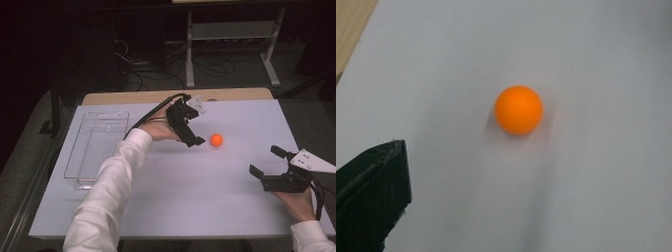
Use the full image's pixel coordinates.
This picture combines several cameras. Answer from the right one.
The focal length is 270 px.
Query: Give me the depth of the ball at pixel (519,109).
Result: Looks like 21.3 centimeters.
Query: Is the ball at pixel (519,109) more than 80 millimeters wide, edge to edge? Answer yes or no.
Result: no
